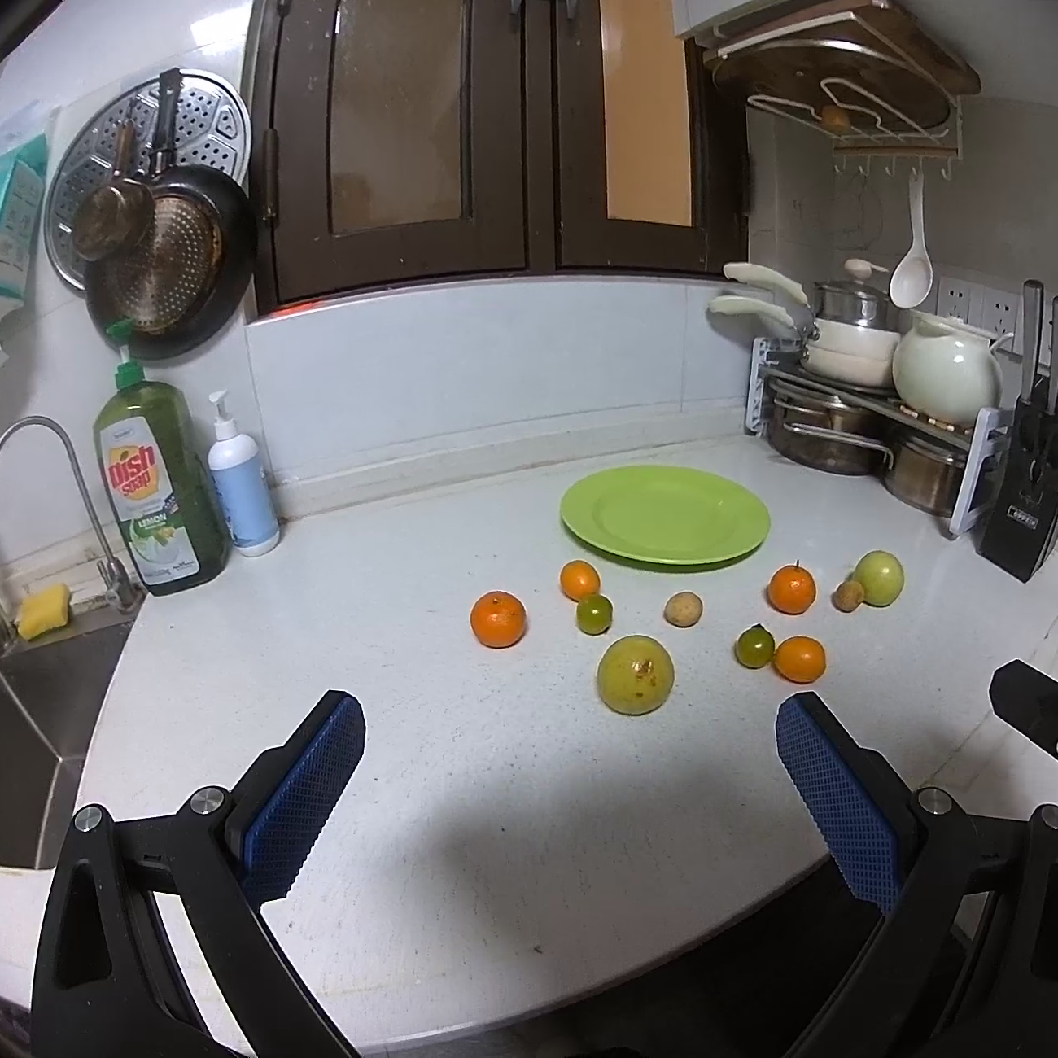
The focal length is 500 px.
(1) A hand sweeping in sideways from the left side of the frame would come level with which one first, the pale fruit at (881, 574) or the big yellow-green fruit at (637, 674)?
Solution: the big yellow-green fruit
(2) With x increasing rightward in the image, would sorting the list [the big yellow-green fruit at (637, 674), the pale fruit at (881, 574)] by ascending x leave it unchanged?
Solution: yes
